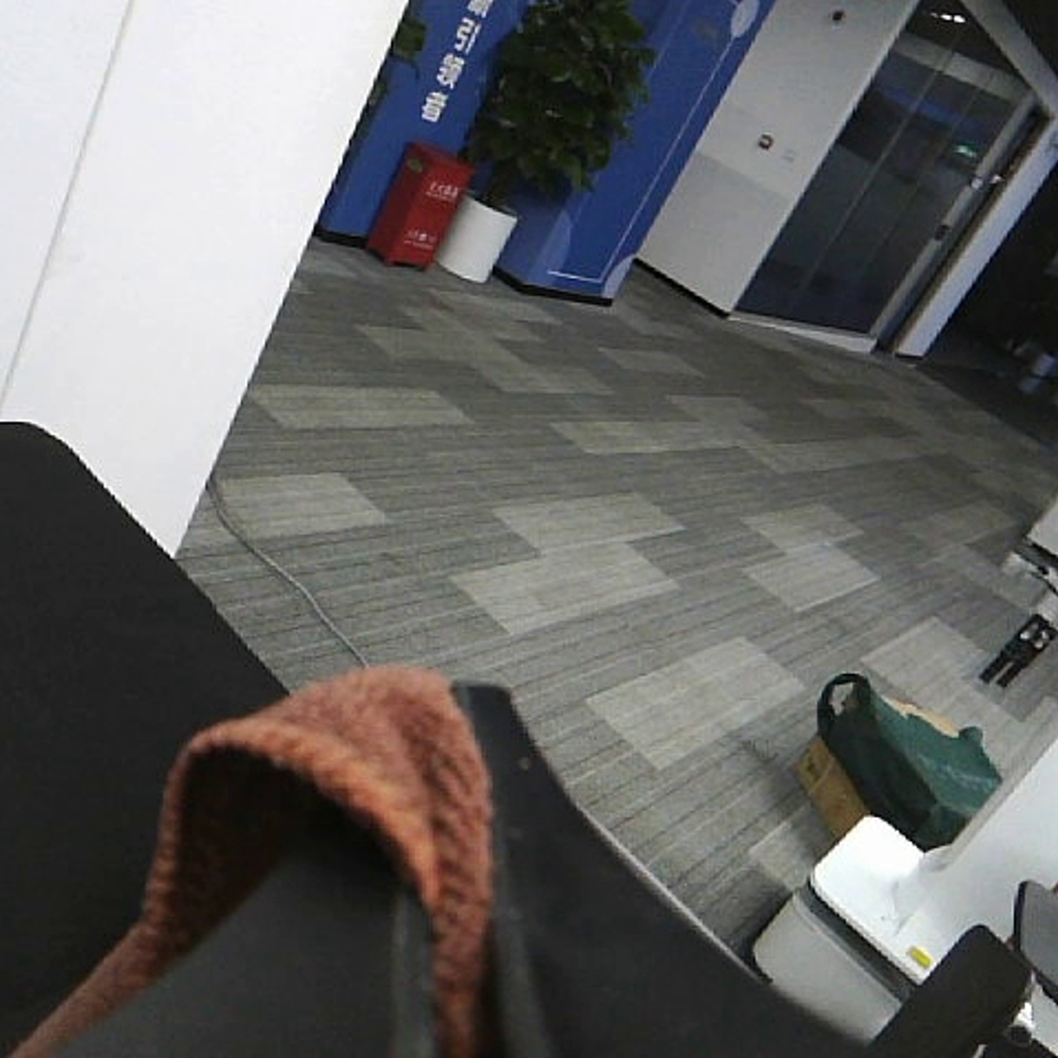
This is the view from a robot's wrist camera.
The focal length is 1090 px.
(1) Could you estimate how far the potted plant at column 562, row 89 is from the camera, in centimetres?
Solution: ~529cm.
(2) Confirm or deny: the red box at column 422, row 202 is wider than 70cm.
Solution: No.
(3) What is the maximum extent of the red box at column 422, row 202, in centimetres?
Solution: ~58cm.
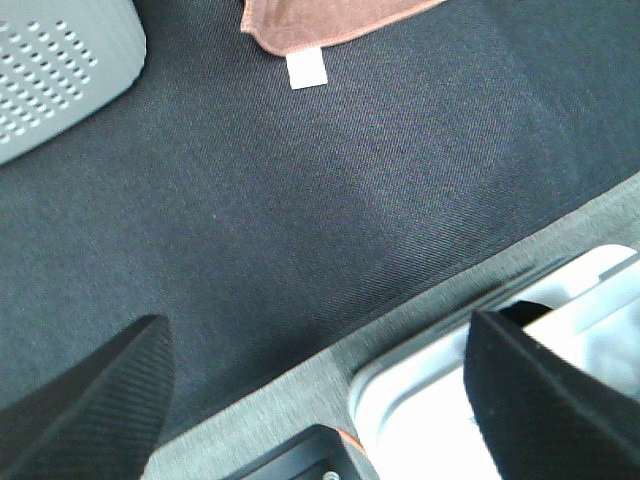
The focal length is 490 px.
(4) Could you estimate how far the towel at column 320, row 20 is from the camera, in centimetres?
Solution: ~36cm.
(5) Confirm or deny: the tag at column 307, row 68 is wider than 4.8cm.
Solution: No.
